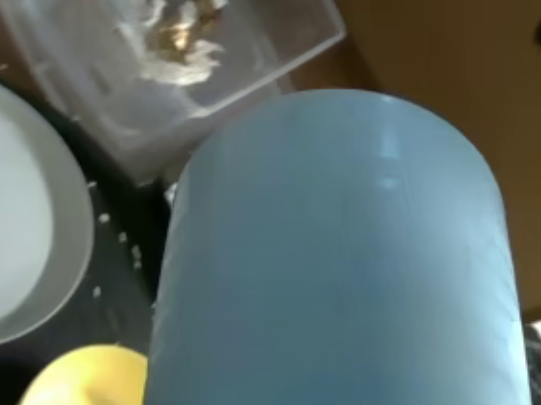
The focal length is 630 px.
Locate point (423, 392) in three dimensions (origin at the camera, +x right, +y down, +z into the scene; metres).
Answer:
(0.019, 0.024, 0.076)

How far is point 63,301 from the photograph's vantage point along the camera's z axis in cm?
44.1

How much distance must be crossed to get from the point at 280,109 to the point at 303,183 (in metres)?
0.02

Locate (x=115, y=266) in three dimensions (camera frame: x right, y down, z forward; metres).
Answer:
(-0.118, 0.050, 0.500)

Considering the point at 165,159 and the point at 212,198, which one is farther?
the point at 165,159

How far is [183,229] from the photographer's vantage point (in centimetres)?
10.6

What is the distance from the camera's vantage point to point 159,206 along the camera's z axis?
0.53m

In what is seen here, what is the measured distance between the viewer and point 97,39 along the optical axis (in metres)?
0.50

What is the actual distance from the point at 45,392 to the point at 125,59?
0.25 meters

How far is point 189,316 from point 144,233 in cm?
44.2

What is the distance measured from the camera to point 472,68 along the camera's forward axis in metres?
0.89

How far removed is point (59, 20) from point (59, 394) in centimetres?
29.0

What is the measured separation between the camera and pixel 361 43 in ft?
3.21

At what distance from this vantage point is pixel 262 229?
92 mm

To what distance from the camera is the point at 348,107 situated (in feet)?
0.33

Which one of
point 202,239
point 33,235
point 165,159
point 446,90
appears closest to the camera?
point 202,239

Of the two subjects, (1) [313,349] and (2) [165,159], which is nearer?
(1) [313,349]

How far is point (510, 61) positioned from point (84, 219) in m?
0.63

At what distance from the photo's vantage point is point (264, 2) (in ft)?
2.49

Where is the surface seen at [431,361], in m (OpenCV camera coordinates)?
(0.021, 0.021, 0.079)

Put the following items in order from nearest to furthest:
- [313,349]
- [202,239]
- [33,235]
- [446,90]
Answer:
[313,349]
[202,239]
[33,235]
[446,90]

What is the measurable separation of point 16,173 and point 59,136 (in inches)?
1.70

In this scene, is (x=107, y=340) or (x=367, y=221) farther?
(x=107, y=340)
